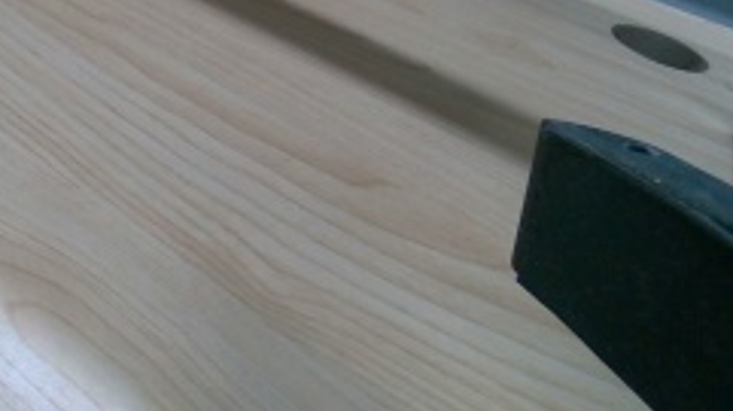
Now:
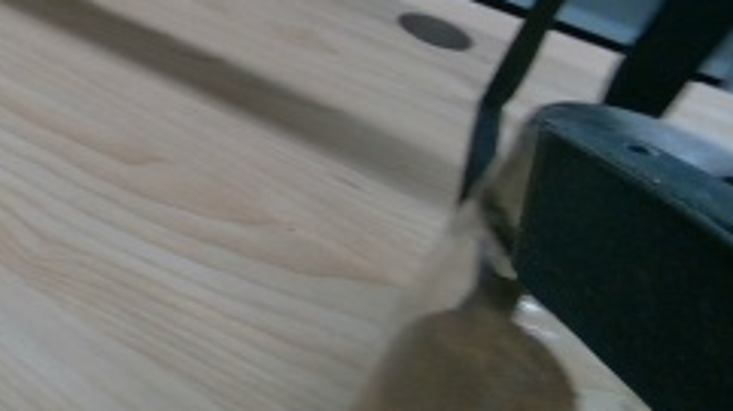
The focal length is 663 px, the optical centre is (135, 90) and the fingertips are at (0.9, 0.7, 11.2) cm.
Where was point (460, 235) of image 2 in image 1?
out of view
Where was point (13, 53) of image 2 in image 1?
[204, 48]
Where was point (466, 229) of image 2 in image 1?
out of view
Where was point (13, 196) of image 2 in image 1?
[235, 216]
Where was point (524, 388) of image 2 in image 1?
out of view
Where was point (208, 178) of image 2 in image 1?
[444, 209]
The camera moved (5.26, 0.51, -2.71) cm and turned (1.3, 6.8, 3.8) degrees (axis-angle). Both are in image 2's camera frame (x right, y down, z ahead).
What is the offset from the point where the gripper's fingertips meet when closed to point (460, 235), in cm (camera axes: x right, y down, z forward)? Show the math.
Match in image 1: out of view, so can't triangulate
Depth ~ 13.5 cm
Right of the camera = (x - centre x) * depth / focal length = (460 - 135) * 13.5 / 663 = 6.6 cm
Down from the camera = (y - centre y) * depth / focal length = (235 - 90) * 13.5 / 663 = 3.0 cm
From the fingertips = (right, down, depth) - fingertips = (6.6, 3.0, 13.5) - (0.9, 0.7, 11.2) = (5.7, 2.3, 2.3) cm
Would closing now pinch that exact spot? no
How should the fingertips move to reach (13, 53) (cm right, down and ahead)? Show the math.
Match in image 1: (204, 48)
Lens distortion: small
Without the rotation = (204, 48) rotated by (-1.3, -6.8, -3.8) degrees = (123, 61)
Disparity in x = 123 - 13 = 110 px
Pixels from centre = 123 - 135 = -12 px
Depth = (focal length * move right - pixels from centre * move ahead) / disparity = (663 * 5.26 - (-12) * (-2.71)) / 110 = (3487.38 - 32.52) / 110 = 3454.86 / 110 = 31.4 cm
Right of the camera = (x - centre x) * depth / focal length = (13 - 135) * 31.4 / 663 = -5.8 cm
Down from the camera = (y - centre y) * depth / focal length = (53 - 90) * 31.4 / 663 = -1.8 cm
From the fingertips = (right, down, depth) - fingertips = (-5.8, -1.8, 31.4) - (0.9, 0.7, 11.2) = (-6.7, -2.5, 20.2) cm
Would closing now pinch that exact spot? no
